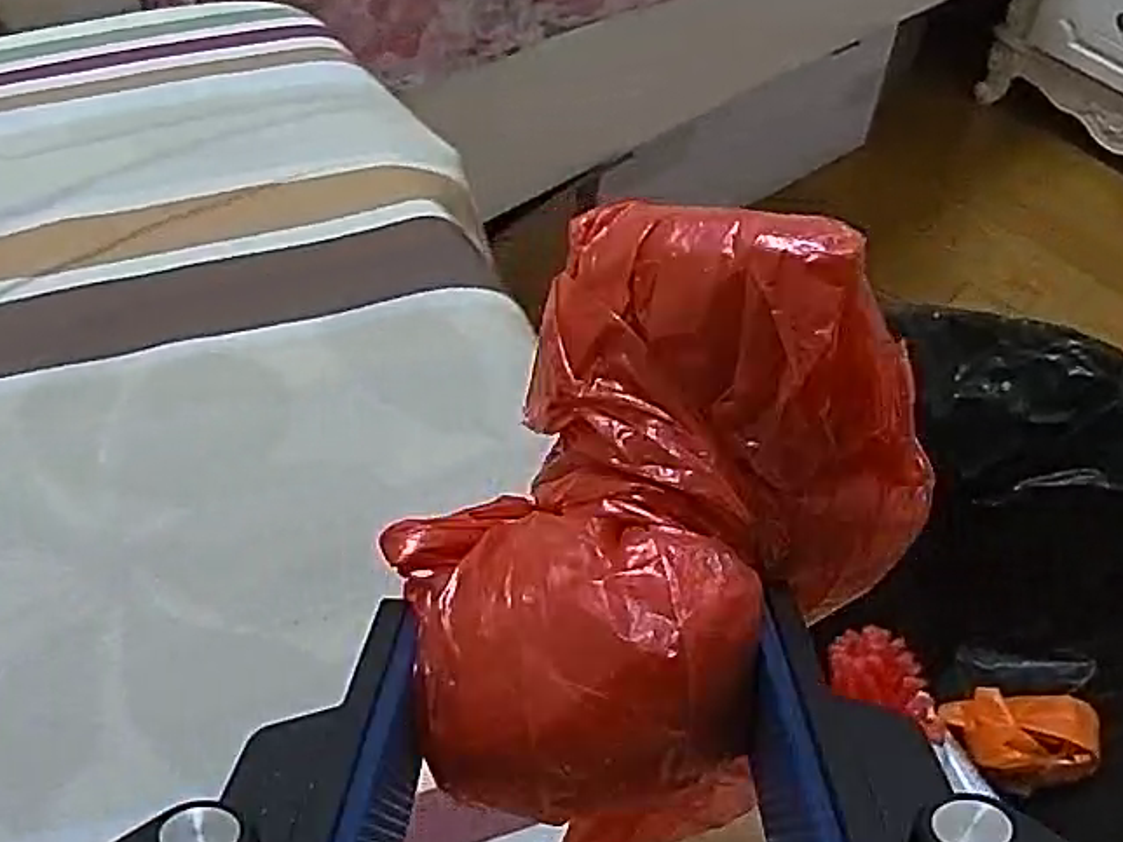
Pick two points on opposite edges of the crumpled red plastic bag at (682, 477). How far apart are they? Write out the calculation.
Actual span ≈ 7.5 cm
Edges: (474, 802), (845, 224)
Apparent span = √((845 − 474)² + (802 − 224)²) = 687 px
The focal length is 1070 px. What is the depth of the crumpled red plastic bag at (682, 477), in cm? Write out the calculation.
Distance from the camera = focal length × actual span / apparent span = 1070 × 7.5 / 687 = 11.7 cm
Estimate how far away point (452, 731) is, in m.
0.105
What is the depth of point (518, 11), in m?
0.818
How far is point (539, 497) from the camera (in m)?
0.120
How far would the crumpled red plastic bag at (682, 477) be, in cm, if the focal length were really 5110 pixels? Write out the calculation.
Distance from the camera = focal length × actual span / apparent span = 5110 × 7.5 / 687 = 55.8 cm
